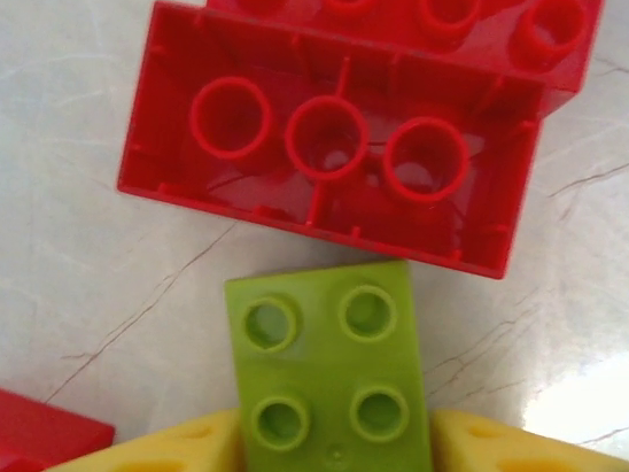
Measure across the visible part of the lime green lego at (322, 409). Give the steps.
True size ≈ 3.0 cm
Endpoints: (242, 419), (423, 397)
Size in the image = √((423 − 242)² + (419 − 397)²) = 182 px
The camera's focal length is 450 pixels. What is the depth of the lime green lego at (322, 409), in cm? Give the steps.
Depth = focal length × true size / size in the image = 450 × 3.0 / 182 = 7.4 cm
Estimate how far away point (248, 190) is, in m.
0.09
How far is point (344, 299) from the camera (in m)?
0.07
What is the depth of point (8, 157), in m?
0.10
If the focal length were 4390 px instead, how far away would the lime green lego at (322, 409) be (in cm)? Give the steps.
Depth = focal length × true size / size in the image = 4390 × 3.0 / 182 = 72.4 cm
